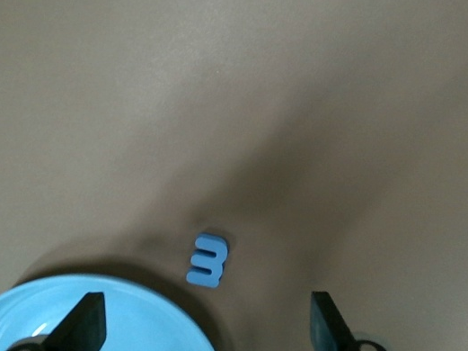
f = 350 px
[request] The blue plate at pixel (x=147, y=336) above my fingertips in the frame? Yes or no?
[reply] No.
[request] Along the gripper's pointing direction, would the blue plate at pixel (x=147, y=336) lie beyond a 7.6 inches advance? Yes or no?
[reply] No.
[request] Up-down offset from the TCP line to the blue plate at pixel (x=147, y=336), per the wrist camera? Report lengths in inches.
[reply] Down by 2.7 inches.
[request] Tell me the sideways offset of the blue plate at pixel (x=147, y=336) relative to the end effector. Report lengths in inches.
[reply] Left by 2.0 inches.
